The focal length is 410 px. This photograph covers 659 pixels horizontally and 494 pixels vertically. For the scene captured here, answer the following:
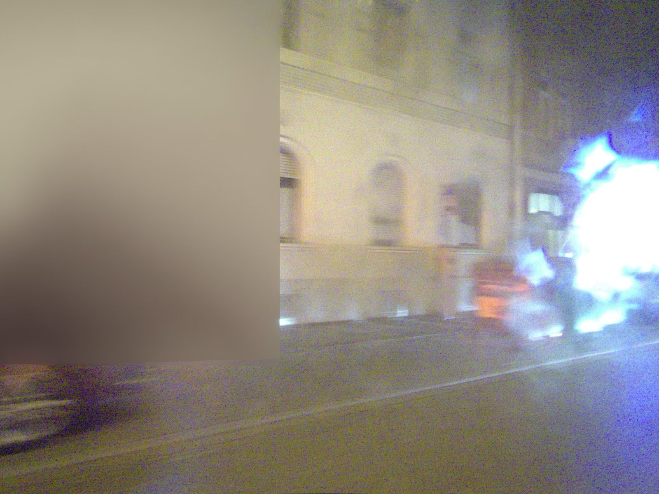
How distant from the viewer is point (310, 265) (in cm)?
856

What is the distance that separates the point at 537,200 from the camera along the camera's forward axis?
46.5 ft

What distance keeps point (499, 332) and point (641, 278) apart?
15.1 ft

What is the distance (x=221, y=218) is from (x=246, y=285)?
1318mm

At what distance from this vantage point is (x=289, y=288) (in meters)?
8.20

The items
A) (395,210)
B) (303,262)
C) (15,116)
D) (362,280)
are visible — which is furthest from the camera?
(395,210)

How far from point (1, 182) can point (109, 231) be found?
159 cm

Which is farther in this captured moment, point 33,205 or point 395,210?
point 395,210

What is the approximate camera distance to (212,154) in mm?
7539

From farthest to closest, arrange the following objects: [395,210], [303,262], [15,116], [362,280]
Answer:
[395,210] > [362,280] > [303,262] > [15,116]

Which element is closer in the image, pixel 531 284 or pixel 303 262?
pixel 531 284

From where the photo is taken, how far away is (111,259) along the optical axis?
698cm

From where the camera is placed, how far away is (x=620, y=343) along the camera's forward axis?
6.92 metres

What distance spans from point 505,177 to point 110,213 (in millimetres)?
10314

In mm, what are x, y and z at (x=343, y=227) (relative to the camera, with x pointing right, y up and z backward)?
(315, 404, -9015)

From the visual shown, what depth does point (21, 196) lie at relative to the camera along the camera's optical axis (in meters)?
6.08

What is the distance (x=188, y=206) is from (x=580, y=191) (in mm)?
12964

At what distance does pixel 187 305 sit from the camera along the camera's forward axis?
7.17 meters

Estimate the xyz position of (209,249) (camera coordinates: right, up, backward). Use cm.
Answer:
(-222, -4, -748)

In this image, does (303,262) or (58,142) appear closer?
(58,142)

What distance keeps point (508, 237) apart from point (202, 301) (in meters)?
8.93

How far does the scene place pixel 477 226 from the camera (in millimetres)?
11722

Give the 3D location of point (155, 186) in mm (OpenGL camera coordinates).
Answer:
(-3012, 1002, -7029)
